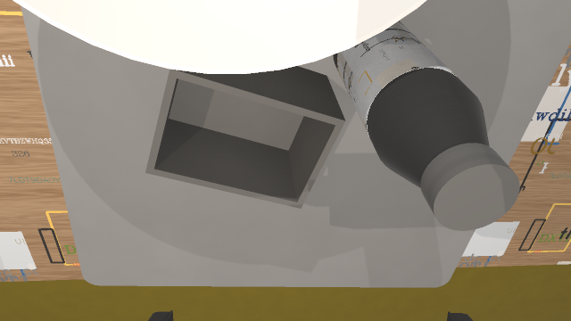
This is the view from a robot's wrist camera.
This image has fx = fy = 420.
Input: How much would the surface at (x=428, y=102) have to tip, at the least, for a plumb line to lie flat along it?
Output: 20 deg
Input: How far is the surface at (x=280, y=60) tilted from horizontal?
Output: 65 deg
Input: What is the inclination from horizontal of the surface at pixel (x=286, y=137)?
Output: 0 deg
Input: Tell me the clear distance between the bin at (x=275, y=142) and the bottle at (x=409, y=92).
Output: 8 mm
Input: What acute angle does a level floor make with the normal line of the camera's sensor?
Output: 55 deg
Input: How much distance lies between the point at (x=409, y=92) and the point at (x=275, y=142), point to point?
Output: 139 mm
